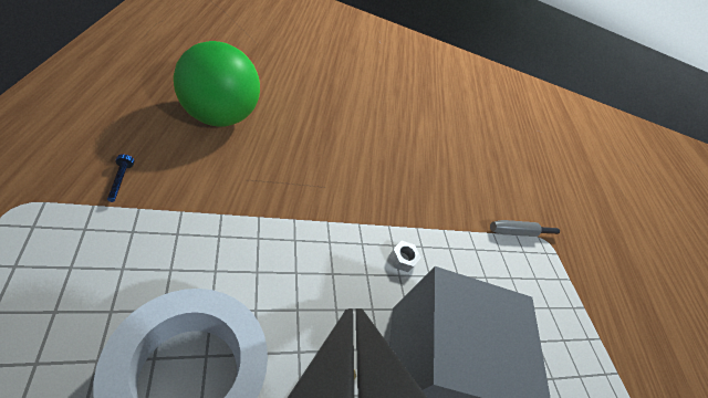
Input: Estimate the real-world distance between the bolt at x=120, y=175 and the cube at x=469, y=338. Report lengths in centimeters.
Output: Around 15.9cm, point to point.
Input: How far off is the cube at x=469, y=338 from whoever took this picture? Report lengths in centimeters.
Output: Roughly 12.5cm.
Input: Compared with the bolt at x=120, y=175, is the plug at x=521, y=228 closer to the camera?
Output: No.
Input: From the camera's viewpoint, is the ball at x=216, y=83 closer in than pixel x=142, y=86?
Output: Yes.
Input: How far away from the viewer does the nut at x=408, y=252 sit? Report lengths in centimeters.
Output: About 19.0cm.
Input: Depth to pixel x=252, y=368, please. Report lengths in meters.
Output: Pixel x=252, y=368 sits about 0.120m away.
